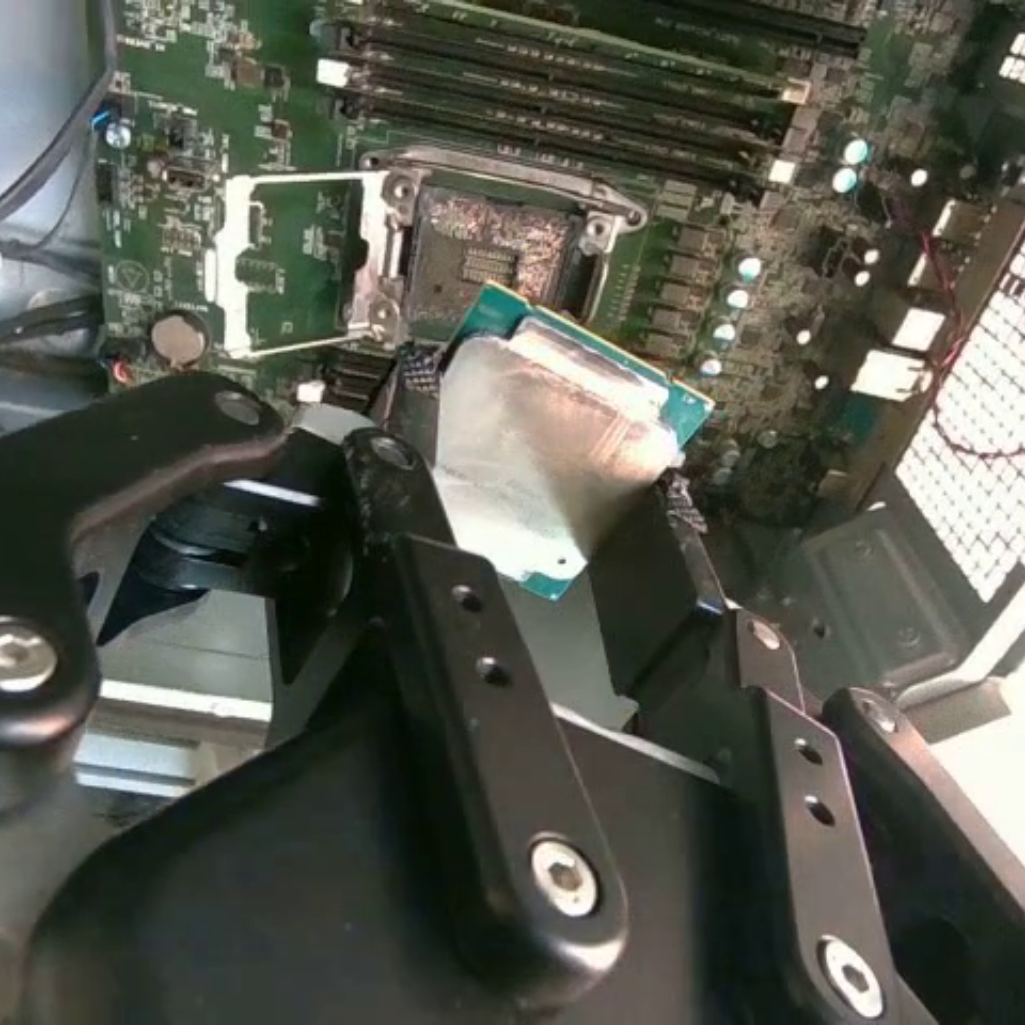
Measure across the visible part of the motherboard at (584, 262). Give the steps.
True span ~ 29.6 cm
Edges: (105, 262), (921, 262)
Apparent span = 921 - 105 = 816 px
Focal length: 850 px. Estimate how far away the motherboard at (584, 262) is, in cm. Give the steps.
Distance = focal length * true span / apparent span = 850 * 29.6 / 816 = 30.8 cm
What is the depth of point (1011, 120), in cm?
26.9
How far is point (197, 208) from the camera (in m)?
0.304
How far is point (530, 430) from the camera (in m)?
0.143
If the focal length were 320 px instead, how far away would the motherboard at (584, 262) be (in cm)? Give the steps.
Distance = focal length * true span / apparent span = 320 * 29.6 / 816 = 11.6 cm
